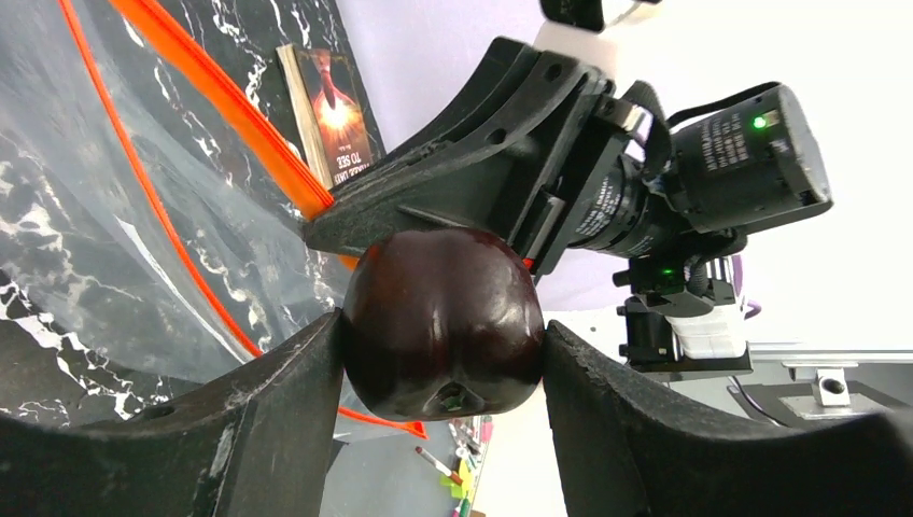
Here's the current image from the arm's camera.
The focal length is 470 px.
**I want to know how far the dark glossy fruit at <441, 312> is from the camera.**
12.0 centimeters

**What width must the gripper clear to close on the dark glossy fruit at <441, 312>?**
5.5 centimeters

